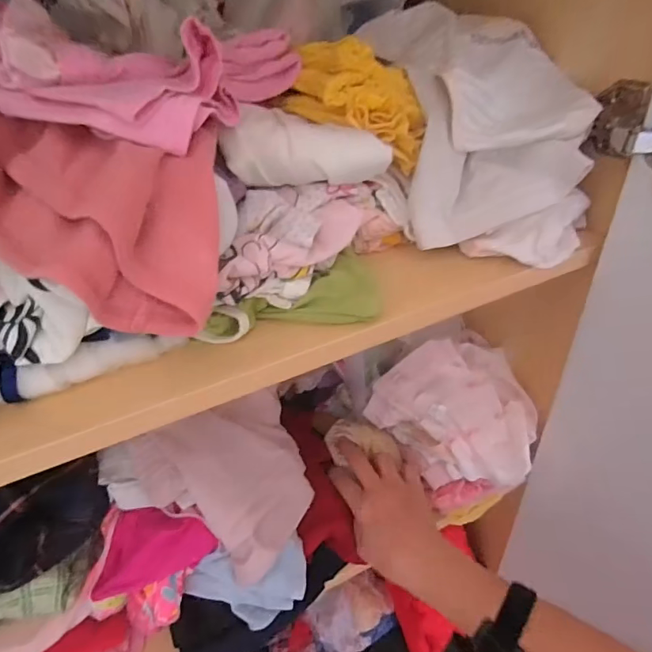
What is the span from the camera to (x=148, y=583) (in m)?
0.413

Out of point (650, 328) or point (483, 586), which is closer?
point (483, 586)

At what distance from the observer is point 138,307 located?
233 millimetres

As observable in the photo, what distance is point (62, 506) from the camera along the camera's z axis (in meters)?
0.417

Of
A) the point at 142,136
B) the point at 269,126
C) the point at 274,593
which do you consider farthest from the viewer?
the point at 274,593

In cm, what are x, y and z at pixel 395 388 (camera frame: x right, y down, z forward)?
(8.2, 7.4, 53.4)

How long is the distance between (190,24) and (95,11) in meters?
0.166

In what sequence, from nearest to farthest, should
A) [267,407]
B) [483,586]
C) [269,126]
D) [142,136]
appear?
[142,136] → [269,126] → [483,586] → [267,407]

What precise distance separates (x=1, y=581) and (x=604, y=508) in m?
0.591

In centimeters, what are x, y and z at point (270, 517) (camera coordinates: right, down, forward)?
(-5.3, 18.1, 42.3)

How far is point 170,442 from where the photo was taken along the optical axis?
406 mm

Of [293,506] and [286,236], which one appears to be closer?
[286,236]

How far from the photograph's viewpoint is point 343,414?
625mm

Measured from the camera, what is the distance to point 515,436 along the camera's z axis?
48.0 cm

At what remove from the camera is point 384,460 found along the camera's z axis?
0.500 metres

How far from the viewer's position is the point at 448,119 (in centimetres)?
33.6

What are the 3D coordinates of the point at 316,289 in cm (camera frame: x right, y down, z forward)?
(-0.7, -2.6, 31.7)

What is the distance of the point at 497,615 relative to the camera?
368 mm

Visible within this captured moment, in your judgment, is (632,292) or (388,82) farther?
(632,292)

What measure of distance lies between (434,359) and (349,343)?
0.266 meters

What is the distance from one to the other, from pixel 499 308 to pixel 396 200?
10.17 inches

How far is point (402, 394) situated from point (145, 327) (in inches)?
13.95

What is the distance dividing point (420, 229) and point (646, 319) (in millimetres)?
280
